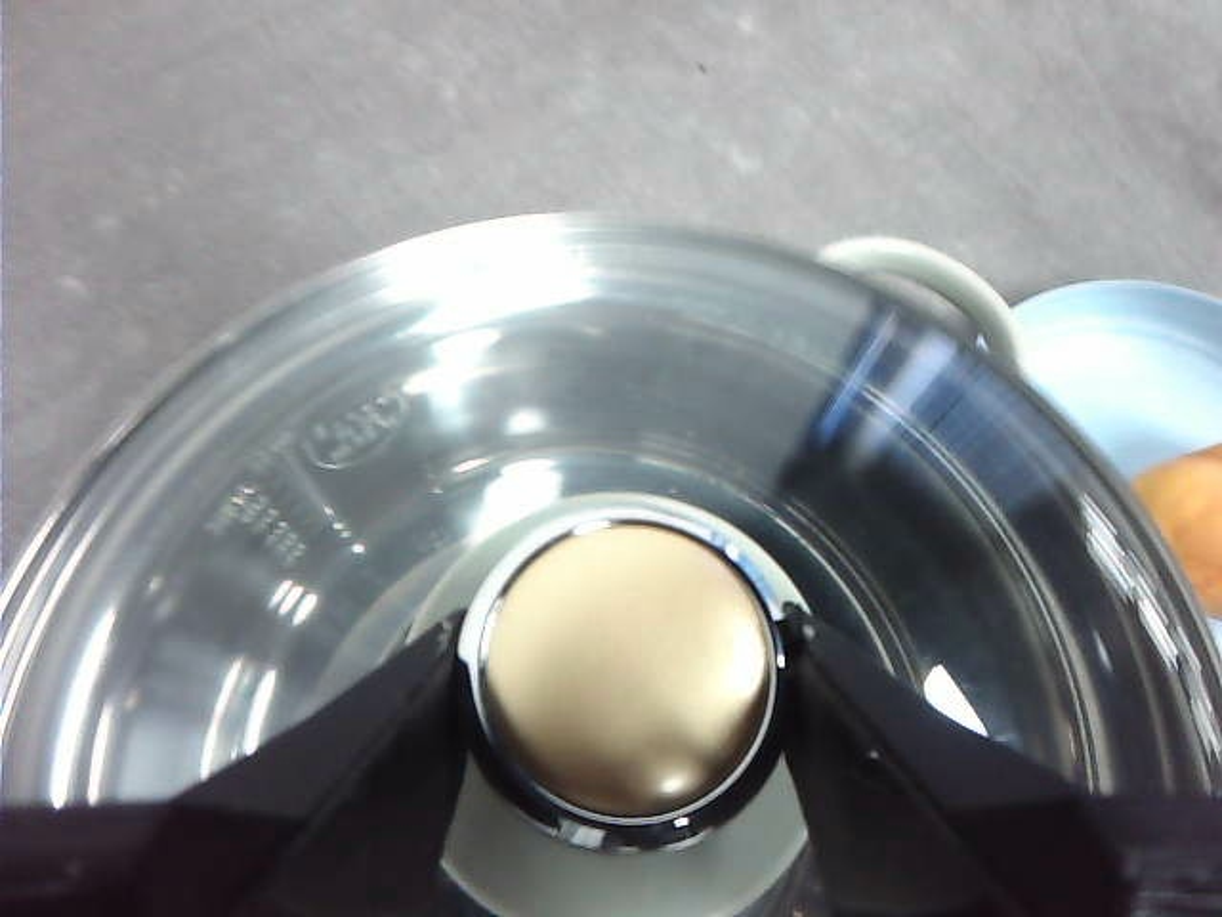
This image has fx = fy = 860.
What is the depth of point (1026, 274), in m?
0.395
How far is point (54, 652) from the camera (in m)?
0.174
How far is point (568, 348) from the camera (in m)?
0.228
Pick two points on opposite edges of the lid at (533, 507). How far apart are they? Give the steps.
Physical size: about 22.9 cm
Edge pixels: (56, 514), (1129, 500)
Size in pixels = sqrt((1129 - 56)^2 + (514 - 500)^2) = 1073 px
